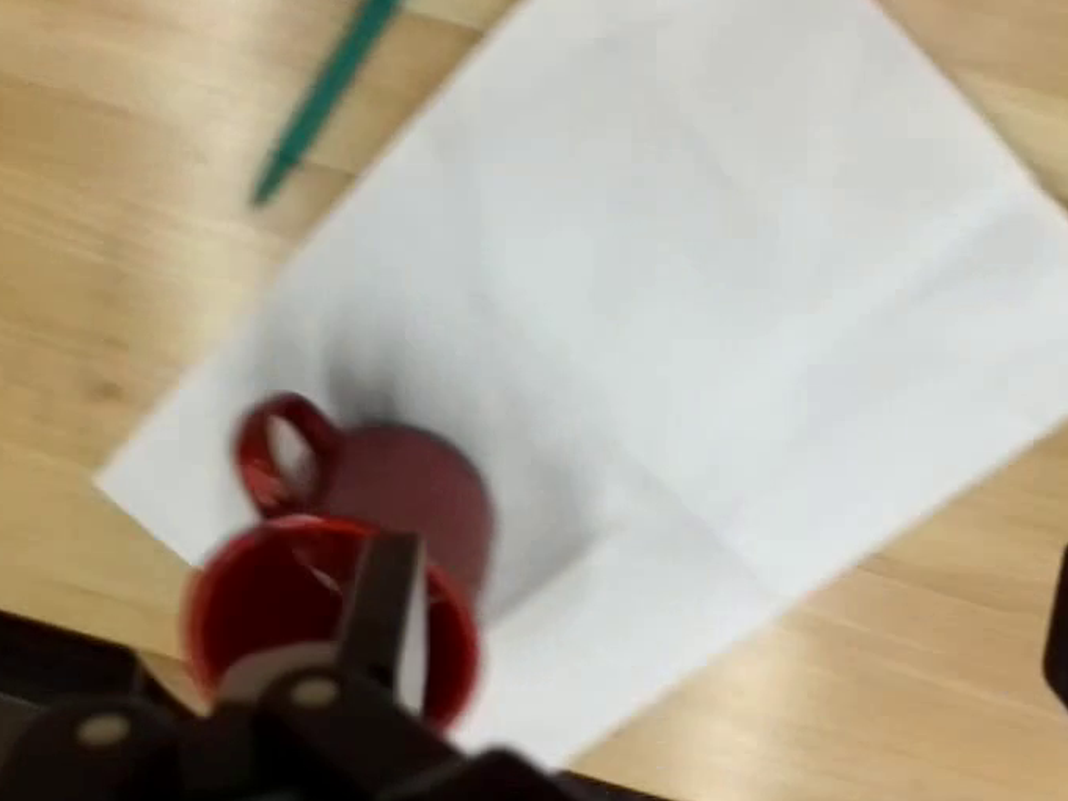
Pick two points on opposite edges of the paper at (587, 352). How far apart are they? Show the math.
Real size ~ 21.1 cm
Endpoints: (395, 141), (806, 593)
Size in pixels = sqrt((806 - 395)**2 + (593 - 141)**2) = 611 px
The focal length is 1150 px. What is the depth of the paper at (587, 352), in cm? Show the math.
Depth = focal length * real size / size in pixels = 1150 * 21.1 / 611 = 39.7 cm
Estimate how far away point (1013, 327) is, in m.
0.366
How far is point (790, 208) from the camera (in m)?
0.356
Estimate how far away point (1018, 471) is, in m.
0.389
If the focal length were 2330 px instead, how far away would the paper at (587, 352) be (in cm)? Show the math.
Depth = focal length * real size / size in pixels = 2330 * 21.1 / 611 = 80.5 cm
